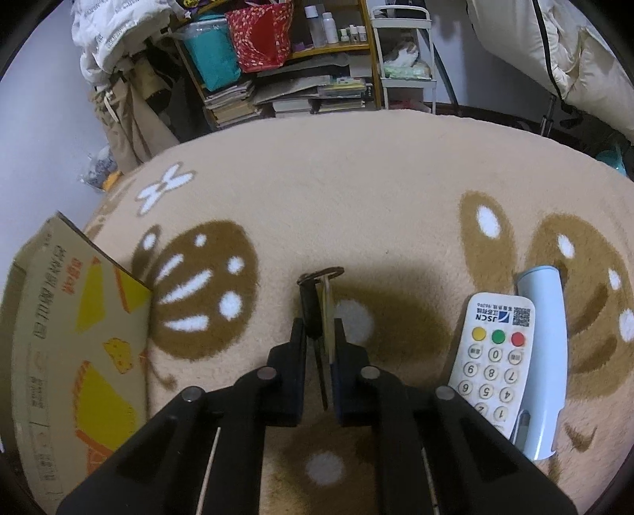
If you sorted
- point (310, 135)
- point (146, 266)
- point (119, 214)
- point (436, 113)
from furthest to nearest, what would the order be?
1. point (436, 113)
2. point (119, 214)
3. point (310, 135)
4. point (146, 266)

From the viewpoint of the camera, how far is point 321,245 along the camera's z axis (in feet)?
0.53

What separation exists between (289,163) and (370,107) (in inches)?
31.47

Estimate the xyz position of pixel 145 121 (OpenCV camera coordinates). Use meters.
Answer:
(-0.698, -0.580, 0.697)

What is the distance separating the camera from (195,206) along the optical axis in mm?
213

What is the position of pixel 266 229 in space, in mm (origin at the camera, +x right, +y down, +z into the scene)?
(-36, -25, 178)

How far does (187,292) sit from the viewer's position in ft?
0.54

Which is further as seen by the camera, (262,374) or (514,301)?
(514,301)

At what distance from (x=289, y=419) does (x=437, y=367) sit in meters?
0.09

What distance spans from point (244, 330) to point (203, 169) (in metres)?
0.21

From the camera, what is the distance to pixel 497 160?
0.570ft

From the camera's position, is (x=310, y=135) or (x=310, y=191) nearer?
(x=310, y=191)

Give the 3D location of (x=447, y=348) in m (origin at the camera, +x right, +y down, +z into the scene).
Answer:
(0.071, 0.046, 0.113)

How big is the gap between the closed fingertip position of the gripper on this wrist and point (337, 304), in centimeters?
2.0

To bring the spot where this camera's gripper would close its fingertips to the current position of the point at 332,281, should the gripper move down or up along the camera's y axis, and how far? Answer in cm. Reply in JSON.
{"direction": "up", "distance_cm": 2.5}

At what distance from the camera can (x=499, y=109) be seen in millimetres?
780

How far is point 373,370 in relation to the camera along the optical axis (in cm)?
7.6

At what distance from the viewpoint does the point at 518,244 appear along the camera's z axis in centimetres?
12.8

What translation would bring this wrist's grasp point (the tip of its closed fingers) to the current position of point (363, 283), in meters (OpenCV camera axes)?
(0.027, -0.025, 0.013)

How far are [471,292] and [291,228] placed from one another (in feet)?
0.42

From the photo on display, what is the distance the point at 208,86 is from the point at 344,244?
93.5 cm

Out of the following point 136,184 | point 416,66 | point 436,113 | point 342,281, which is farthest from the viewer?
point 436,113

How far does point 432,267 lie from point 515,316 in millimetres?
60

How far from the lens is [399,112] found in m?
0.25

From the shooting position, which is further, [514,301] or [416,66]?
[416,66]

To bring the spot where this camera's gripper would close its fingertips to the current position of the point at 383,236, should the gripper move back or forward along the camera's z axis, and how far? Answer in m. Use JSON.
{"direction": "forward", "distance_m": 0.027}

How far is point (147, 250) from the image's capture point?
0.646ft
